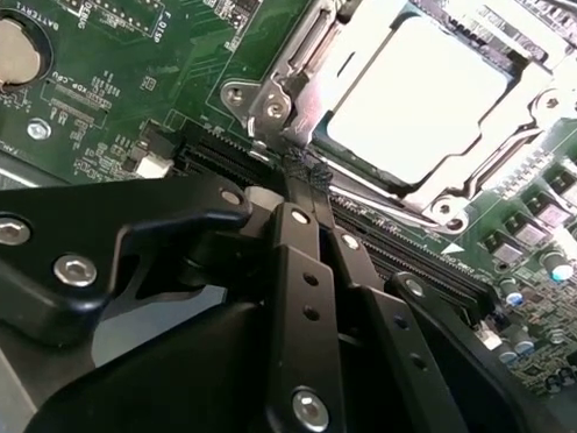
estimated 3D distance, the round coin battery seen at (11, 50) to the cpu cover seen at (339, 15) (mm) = 97
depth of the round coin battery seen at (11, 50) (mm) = 133
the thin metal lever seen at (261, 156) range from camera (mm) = 157
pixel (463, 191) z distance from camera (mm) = 164
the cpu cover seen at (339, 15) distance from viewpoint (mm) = 128
